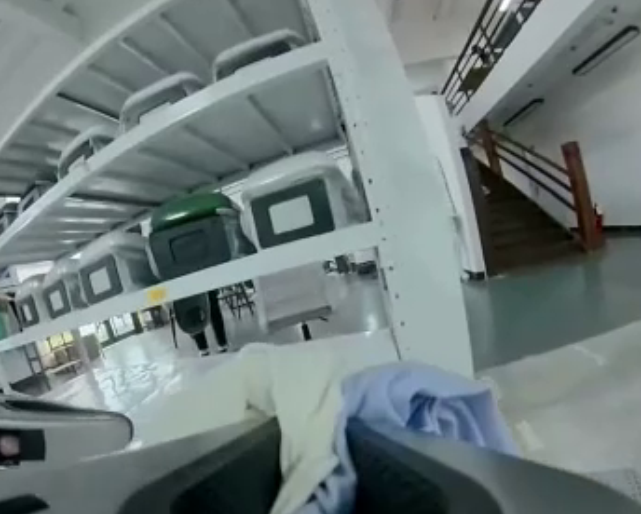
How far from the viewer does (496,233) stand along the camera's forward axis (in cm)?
320.4

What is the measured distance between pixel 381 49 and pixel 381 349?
1135mm

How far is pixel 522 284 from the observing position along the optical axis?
7.221 feet

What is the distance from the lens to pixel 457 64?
473.3 centimetres

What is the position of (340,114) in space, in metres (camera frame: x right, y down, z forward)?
(0.066, -0.490, 0.929)

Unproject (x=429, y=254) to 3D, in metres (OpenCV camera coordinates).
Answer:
(0.395, -0.015, 0.990)

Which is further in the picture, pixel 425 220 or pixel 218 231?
pixel 425 220

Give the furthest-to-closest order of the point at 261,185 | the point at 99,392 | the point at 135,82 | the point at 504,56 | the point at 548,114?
the point at 548,114 → the point at 504,56 → the point at 99,392 → the point at 135,82 → the point at 261,185

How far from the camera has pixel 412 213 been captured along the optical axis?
99.4 centimetres

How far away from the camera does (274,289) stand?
1.728 metres

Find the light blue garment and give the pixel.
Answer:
(427, 412)

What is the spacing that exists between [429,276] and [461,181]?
2279 mm

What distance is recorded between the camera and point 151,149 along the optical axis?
0.775 m

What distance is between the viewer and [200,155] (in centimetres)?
95.5

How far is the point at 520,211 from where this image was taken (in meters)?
3.434

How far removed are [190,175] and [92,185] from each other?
393mm

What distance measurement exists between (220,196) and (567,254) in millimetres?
3631
